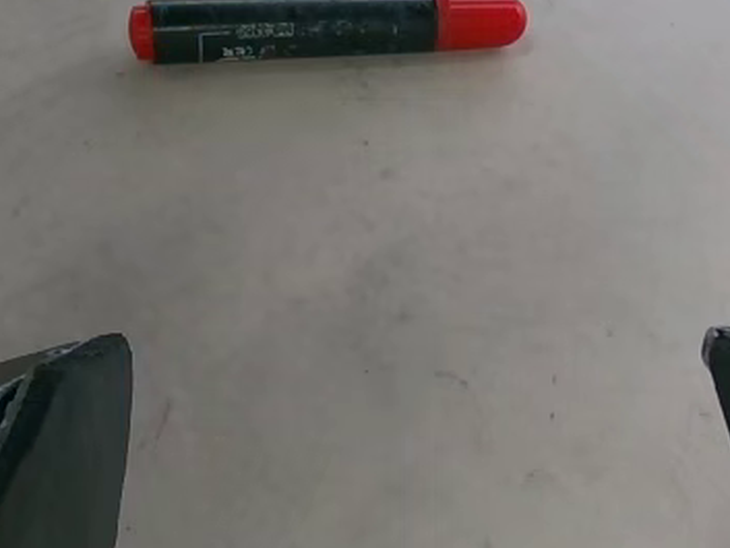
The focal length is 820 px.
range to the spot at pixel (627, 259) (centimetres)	19.9
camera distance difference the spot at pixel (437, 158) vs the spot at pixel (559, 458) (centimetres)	3.9
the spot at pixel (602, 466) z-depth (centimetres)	16.8
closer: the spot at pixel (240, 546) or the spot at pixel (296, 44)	spot at pixel (240, 546)
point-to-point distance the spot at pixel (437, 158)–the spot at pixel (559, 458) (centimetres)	8.0
